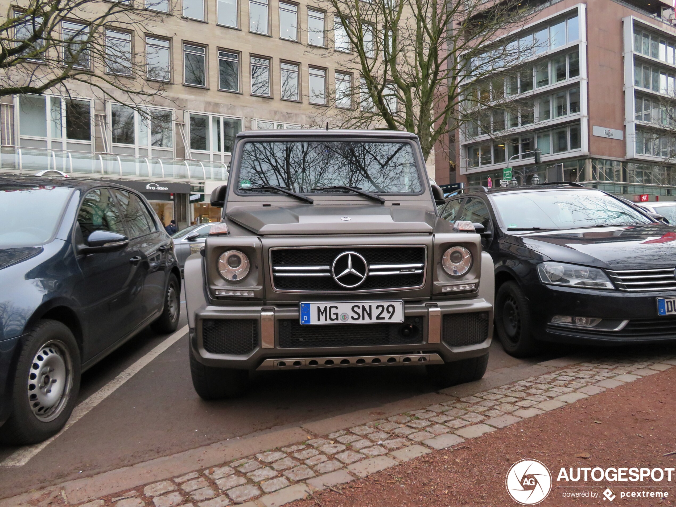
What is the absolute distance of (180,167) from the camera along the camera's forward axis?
27.2 m

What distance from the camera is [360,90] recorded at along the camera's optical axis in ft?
58.3

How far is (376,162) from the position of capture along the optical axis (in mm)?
4570

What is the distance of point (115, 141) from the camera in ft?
86.4

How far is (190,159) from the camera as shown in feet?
92.4

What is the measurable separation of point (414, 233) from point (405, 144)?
1556mm

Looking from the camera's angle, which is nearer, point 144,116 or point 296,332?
point 296,332

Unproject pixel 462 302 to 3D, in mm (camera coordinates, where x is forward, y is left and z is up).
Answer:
(3387, -804, -317)

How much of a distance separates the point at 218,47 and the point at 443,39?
1714 centimetres

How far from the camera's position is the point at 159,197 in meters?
26.2

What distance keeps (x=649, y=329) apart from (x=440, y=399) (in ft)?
6.58

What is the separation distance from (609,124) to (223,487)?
48.7m

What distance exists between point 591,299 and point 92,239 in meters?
3.99

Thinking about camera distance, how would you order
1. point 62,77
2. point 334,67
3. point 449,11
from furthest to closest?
point 334,67, point 449,11, point 62,77

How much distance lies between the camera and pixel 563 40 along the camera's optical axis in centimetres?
4369

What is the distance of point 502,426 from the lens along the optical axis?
3.12 metres

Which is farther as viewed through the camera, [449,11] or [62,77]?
[449,11]

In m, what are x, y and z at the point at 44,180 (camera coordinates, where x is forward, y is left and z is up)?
(4.49, 2.51, 0.63)

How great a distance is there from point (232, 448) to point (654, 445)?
2.33 m

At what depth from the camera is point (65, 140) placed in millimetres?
25250

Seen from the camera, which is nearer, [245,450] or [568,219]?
[245,450]

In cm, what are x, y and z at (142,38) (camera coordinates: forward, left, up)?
(2473, 922, 1015)

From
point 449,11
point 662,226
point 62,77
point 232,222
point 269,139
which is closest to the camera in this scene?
point 232,222
